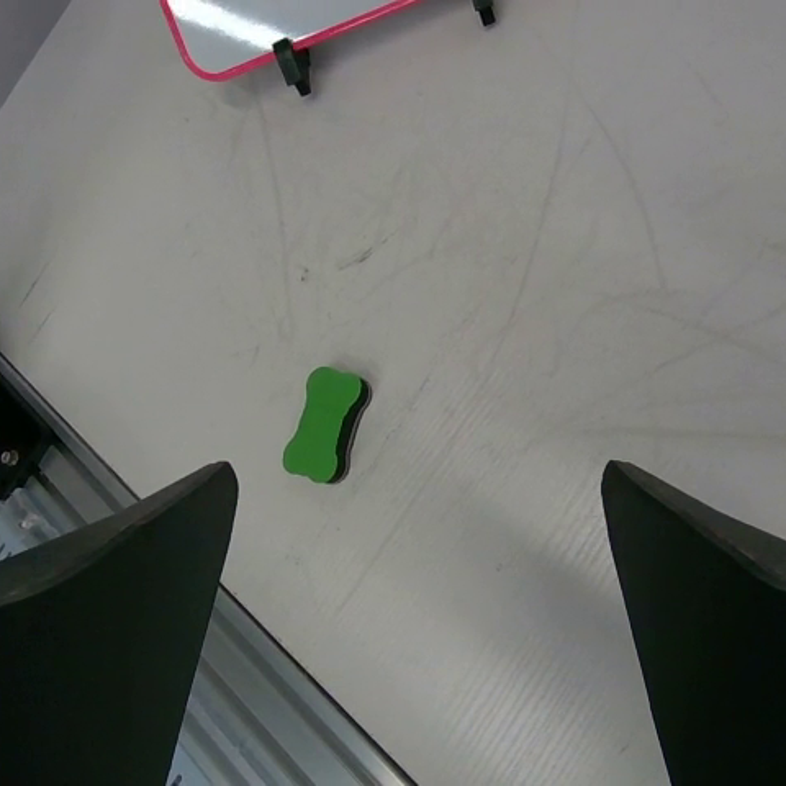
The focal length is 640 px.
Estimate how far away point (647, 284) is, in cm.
36.8
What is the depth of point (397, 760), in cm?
35.3
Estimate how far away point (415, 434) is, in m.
0.40
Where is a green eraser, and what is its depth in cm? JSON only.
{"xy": [316, 451], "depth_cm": 40.1}
